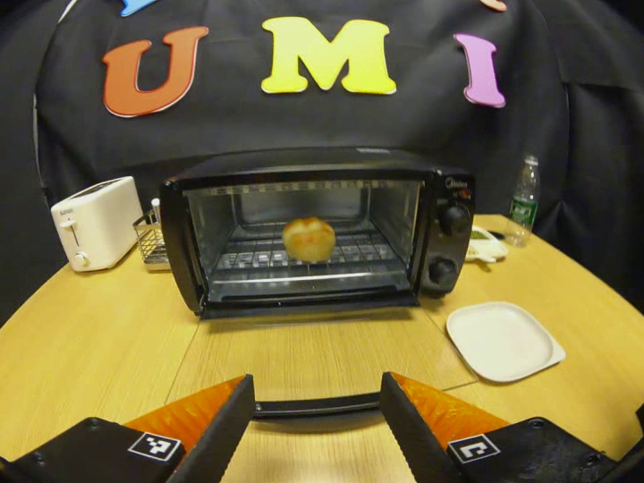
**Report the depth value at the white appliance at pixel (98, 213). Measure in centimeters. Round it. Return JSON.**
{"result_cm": 39}

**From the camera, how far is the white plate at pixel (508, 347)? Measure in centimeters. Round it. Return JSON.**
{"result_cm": 28}

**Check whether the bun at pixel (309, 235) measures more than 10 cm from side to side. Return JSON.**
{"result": false}

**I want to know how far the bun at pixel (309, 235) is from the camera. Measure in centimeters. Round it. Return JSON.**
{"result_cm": 35}

